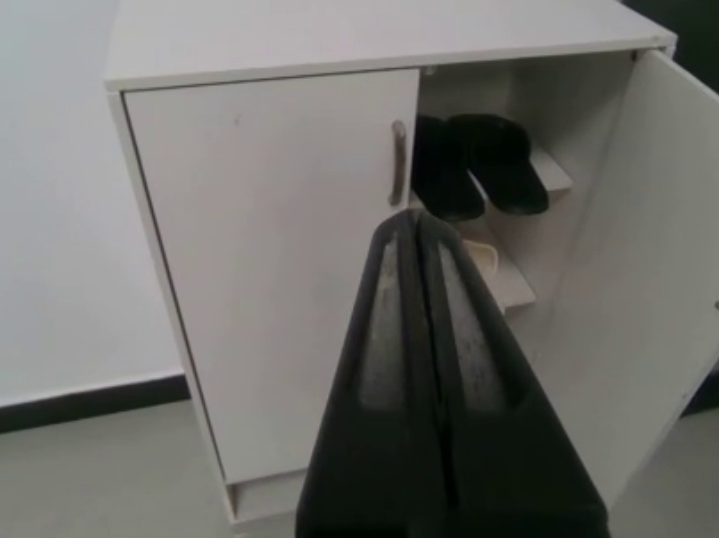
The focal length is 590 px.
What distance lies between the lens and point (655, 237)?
0.659 m

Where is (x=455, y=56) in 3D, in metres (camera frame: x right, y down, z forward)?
(0.087, -0.193, 0.526)

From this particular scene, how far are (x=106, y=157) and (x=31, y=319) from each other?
35.0 centimetres

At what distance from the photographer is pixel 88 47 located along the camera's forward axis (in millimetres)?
729

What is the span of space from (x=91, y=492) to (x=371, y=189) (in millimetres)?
841

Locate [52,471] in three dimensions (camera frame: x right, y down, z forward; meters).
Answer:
(-0.567, 0.374, 1.100)

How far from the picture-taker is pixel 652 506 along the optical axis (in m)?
1.163

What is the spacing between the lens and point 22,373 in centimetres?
106.4

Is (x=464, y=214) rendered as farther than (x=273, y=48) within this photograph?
Yes

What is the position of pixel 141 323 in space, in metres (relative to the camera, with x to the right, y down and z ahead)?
(-0.387, 0.096, 1.052)

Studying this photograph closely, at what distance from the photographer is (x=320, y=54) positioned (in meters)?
0.510

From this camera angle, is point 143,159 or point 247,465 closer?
point 143,159

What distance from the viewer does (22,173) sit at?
2.678 ft

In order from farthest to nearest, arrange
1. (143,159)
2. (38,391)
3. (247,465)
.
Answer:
(38,391) → (247,465) → (143,159)

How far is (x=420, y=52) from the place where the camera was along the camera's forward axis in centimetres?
52.1

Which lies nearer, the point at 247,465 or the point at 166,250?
the point at 166,250

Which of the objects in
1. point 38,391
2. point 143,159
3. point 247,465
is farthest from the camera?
point 38,391

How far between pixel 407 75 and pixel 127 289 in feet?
2.186

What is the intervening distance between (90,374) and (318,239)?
699 millimetres

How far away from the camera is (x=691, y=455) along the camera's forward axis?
124.8 cm

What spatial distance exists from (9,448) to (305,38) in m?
1.011

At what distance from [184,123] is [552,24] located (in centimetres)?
37.4

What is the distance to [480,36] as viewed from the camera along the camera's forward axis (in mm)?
553
